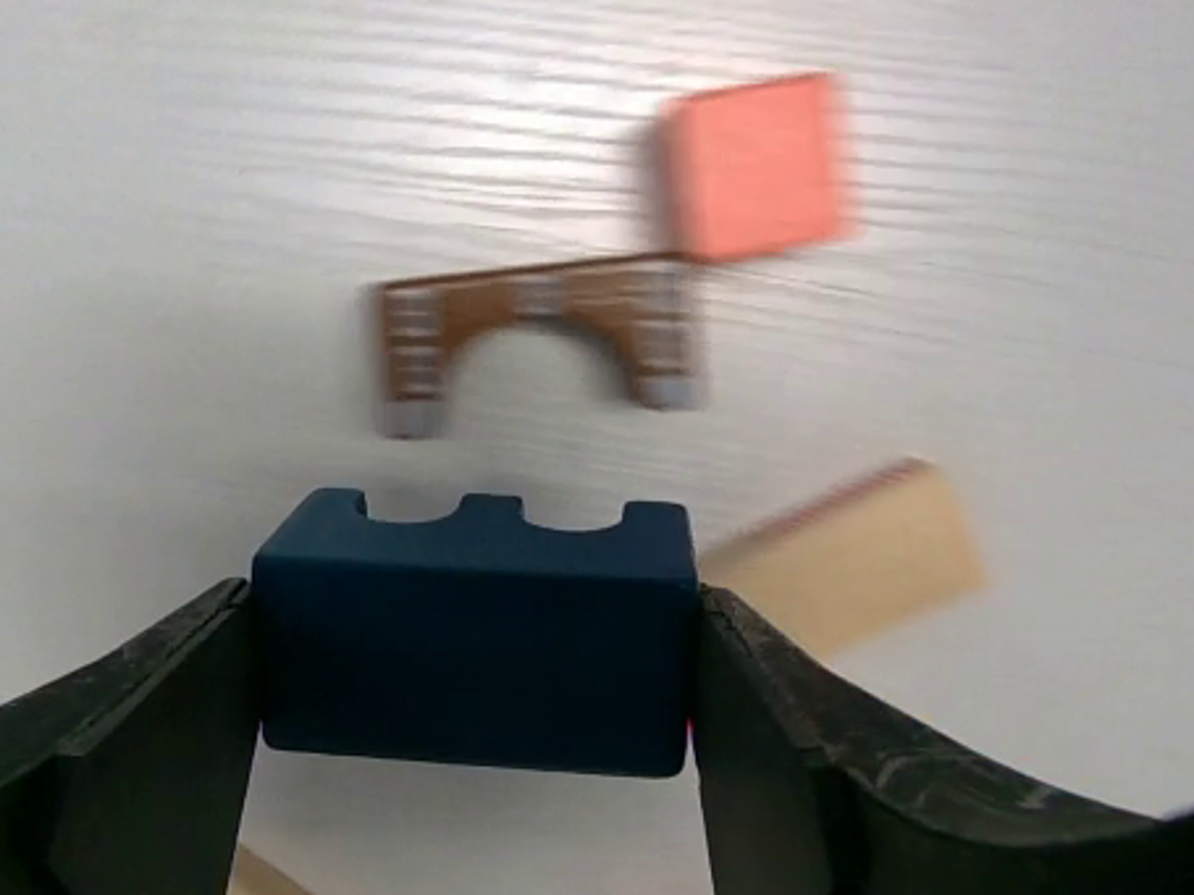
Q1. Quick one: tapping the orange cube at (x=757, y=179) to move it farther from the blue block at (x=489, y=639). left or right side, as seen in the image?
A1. left

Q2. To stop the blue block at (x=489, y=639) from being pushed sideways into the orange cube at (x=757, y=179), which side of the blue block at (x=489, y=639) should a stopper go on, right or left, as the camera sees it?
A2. right

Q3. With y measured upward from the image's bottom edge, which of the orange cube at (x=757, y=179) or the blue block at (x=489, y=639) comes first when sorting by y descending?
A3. the orange cube

